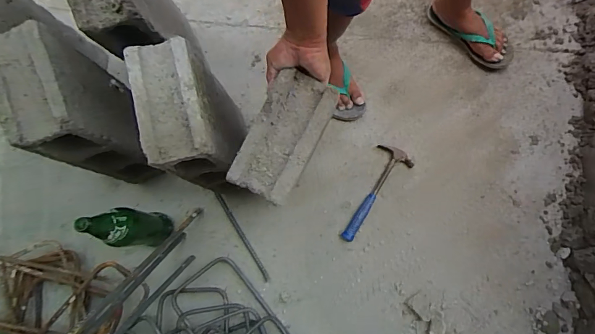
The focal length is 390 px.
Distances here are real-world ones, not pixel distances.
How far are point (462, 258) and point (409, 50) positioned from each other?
56.9cm

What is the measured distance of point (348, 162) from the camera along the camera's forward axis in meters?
0.999

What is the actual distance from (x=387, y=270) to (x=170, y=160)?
1.863ft

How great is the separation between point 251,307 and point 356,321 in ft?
0.816

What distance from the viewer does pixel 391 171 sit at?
38.43 inches

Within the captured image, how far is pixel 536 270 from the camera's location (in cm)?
88.3

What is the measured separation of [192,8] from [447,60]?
717mm

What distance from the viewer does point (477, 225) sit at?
3.035ft

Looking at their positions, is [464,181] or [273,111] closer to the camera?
[273,111]

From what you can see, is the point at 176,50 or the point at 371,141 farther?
the point at 371,141

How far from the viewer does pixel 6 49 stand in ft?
2.294

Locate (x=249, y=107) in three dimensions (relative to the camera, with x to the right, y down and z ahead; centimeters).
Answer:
(-12.0, -16.1, 107.4)

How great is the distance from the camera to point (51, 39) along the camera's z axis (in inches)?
28.92

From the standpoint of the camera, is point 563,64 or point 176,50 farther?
point 563,64

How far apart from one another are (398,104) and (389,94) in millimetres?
37

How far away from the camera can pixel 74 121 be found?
0.694 metres

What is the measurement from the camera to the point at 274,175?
621 mm

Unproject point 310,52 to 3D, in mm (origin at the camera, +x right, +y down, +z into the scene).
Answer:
(22, -167, 568)

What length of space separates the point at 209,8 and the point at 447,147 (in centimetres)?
75.4

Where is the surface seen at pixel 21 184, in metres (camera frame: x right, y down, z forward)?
(-0.724, 0.047, 1.177)

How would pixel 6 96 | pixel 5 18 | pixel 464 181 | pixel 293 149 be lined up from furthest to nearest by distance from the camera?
pixel 464 181 > pixel 5 18 > pixel 6 96 > pixel 293 149

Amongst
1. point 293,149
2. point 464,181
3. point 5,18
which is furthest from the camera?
point 464,181

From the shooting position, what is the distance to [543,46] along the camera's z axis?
3.207ft
